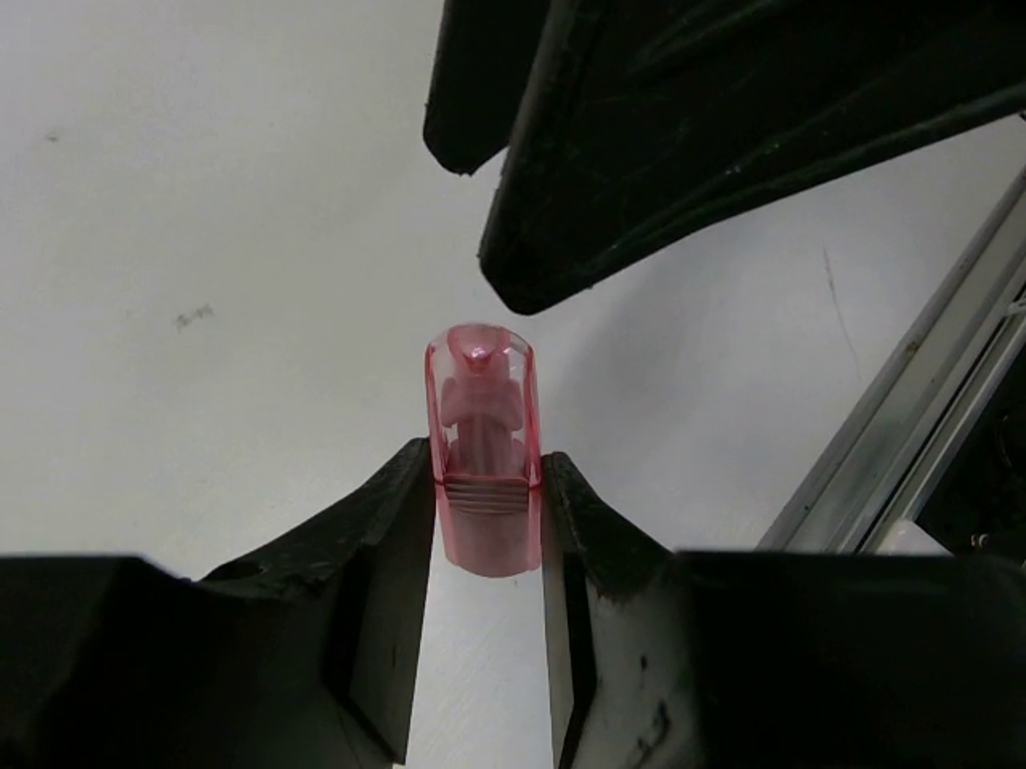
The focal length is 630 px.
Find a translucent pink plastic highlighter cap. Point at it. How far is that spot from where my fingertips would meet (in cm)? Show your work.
Where the fingertips would meet: at (487, 460), depth: about 14.9 cm
Translucent pink plastic highlighter cap: at (483, 393), depth: about 12.1 cm
Forward = object depth - fingertip depth = 12.1 - 14.9 = -2.8 cm
Right of the fingertips: about 0.0 cm
Down from the fingertips: about -1.6 cm
Total distance = sqrt(forward^2 + right^2 + down^2) = sqrt((-2.8)^2 + 0.0^2 + (-1.6)^2) = 3.2 cm
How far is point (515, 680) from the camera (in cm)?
38.7
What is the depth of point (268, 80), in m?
0.46
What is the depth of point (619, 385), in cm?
43.2
